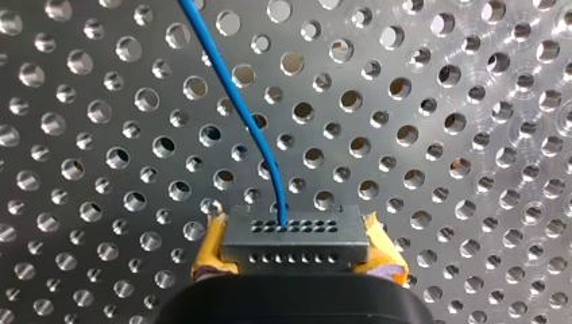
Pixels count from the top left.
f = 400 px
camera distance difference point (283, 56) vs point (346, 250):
48 mm
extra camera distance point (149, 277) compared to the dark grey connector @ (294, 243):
76 mm
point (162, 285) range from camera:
191 mm
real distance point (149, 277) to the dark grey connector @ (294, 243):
105 mm
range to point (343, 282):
81 mm
